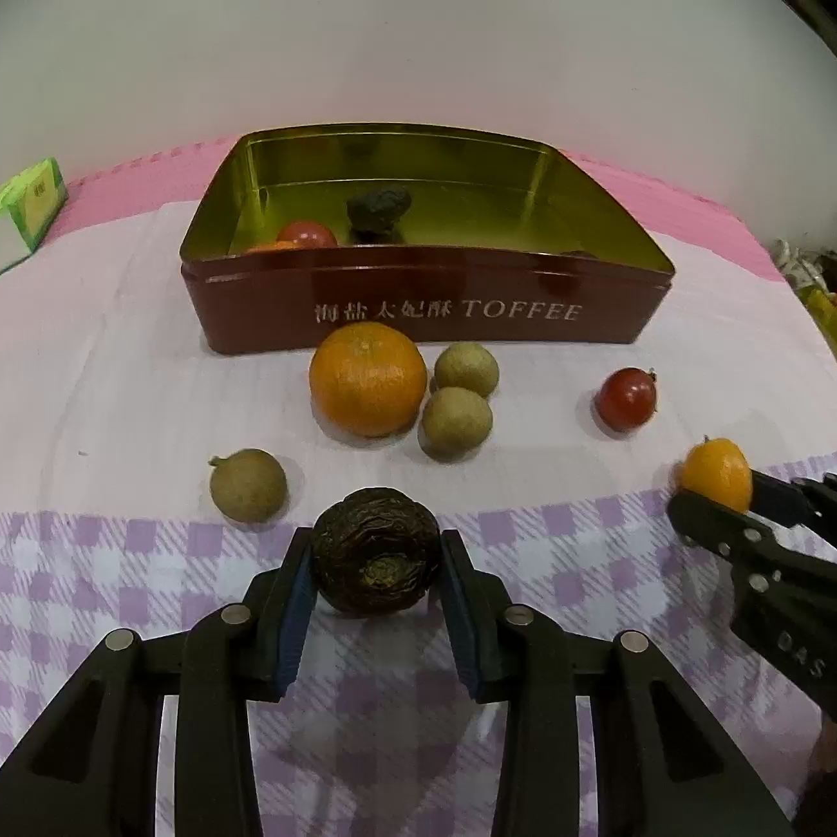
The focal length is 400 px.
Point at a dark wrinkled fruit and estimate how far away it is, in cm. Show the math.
Position in the image: (377, 548)
Opposite edges: (312, 556), (439, 547)
Span in pixels = sqrt((439 - 312)^2 + (556 - 547)^2) = 127 px
Actual span ≈ 3.5 cm
Distance = focal length * actual span / span in pixels = 400 * 3.5 / 127 = 11.0 cm
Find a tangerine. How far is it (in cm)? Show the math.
Position in the image: (369, 379)
Opposite edges: (311, 359), (422, 400)
Span in pixels = sqrt((422 - 311)^2 + (400 - 359)^2) = 118 px
Actual span ≈ 4.1 cm
Distance = focal length * actual span / span in pixels = 400 * 4.1 / 118 = 13.9 cm
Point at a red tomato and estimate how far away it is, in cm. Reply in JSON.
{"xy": [308, 232], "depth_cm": 17.5}
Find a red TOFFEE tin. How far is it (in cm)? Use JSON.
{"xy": [425, 310], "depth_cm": 15.8}
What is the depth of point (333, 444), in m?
0.148
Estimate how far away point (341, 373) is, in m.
0.130
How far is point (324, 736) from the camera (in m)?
0.098
